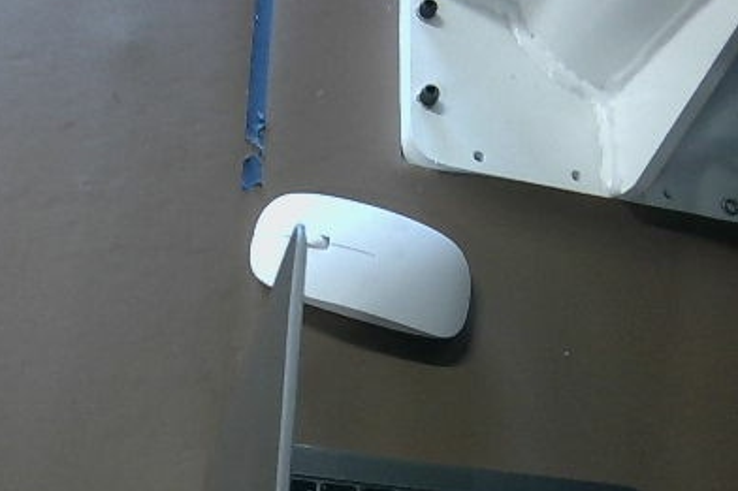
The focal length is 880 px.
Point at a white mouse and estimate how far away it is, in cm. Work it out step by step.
Pixel: (385, 268)
Edges: (254, 229), (469, 293)
Apparent size = √((469 − 254)² + (293 − 229)²) = 224 px
Actual size ≈ 10.4 cm
Distance from the camera = focal length × actual size ÷ apparent size = 880 × 10.4 ÷ 224 = 40.9 cm
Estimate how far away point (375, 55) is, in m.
0.455
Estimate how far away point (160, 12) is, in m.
0.425
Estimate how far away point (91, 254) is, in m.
0.374
